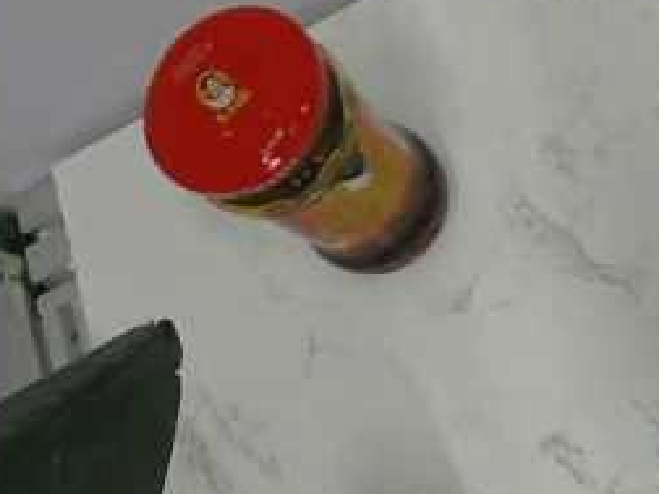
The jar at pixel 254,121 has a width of 5.6 cm.
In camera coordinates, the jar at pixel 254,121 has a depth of 33.0 cm.
